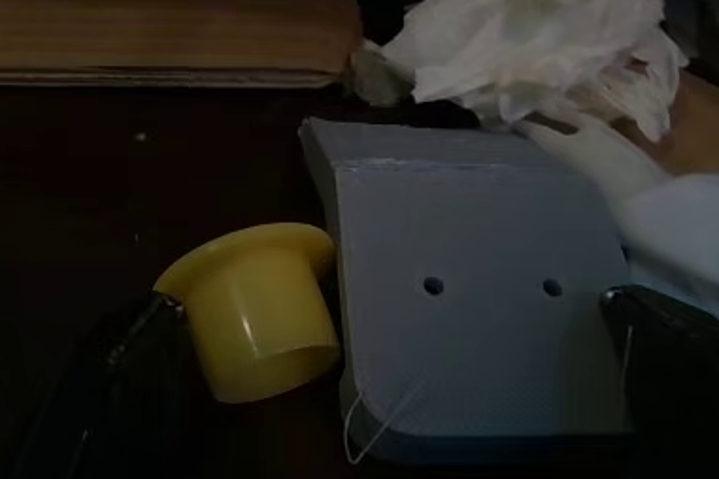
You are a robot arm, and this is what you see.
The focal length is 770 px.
First claim: the yellow cap at 253,312 is nearer the camera than the crumpled tissue at 536,29. Second claim: the crumpled tissue at 536,29 is nearer the camera than the yellow cap at 253,312. Which is false, the first claim or the second claim?
the second claim
A helper must lay a rope straight from the camera to one object. Which requires the longest rope, the yellow cap at 253,312 or the crumpled tissue at 536,29?
the crumpled tissue
If the yellow cap at 253,312 were shoved sideways into the crumpled tissue at 536,29, which side of the yellow cap at 253,312 would take the hit, left or right, as the camera sees it?
right
If a visual-servo error is the crumpled tissue at 536,29's pixel position minus the yellow cap at 253,312's, does the x part of that error point left or right?
right
Which direction of camera yaw, right or left, would bring the grey plate at 468,293 closer to the middle of the image?
right
Would taping a card over the right half of the image leave the grey plate at 468,293 mostly uncovered?
no
